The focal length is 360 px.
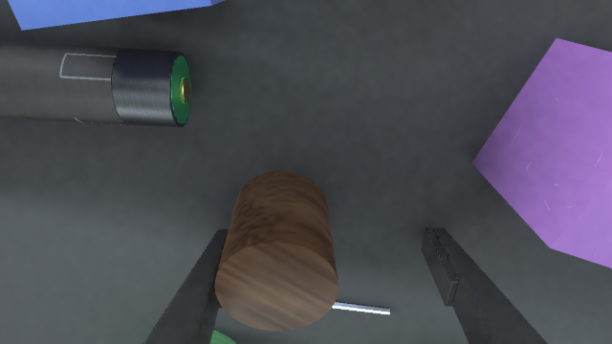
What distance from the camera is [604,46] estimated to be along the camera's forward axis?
110 mm

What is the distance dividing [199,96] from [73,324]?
127mm

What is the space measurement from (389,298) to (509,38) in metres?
0.112

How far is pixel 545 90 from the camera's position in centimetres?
10.6

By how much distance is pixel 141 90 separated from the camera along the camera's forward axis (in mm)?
92

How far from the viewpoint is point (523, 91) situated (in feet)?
0.375

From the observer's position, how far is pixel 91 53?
9.3cm

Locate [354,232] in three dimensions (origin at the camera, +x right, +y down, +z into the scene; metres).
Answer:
(0.019, 0.024, 0.142)

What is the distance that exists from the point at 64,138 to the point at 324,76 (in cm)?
8.8

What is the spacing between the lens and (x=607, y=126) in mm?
84

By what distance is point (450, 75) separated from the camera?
11.3 cm

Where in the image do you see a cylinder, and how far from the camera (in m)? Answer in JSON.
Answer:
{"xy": [278, 254], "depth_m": 0.096}

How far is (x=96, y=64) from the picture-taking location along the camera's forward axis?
0.300ft

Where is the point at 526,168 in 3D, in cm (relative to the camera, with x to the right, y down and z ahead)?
(6.3, -0.1, 10.3)

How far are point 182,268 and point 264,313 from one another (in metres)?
0.057
